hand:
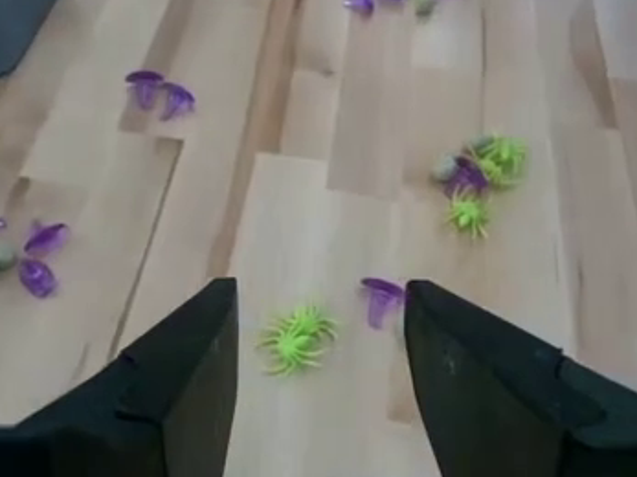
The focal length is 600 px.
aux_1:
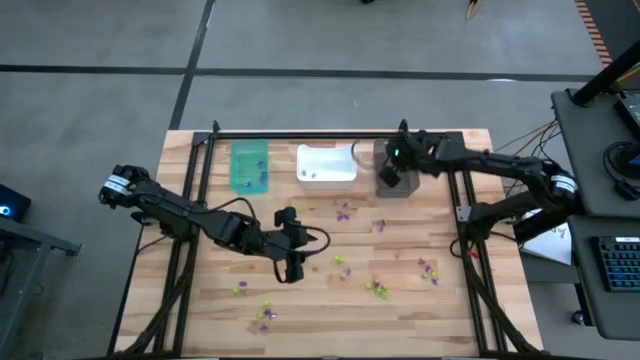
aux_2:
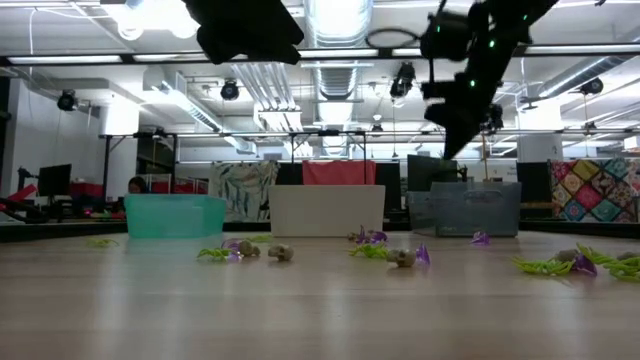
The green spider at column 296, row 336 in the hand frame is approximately 0.038 m in width.
